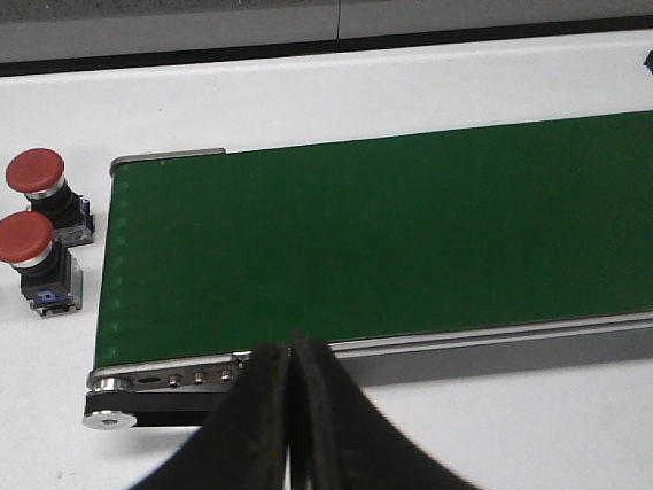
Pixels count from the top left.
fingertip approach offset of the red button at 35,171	10.9 inches.
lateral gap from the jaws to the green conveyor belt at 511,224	Right by 5.6 inches.
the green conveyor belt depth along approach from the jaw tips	9.2 inches.
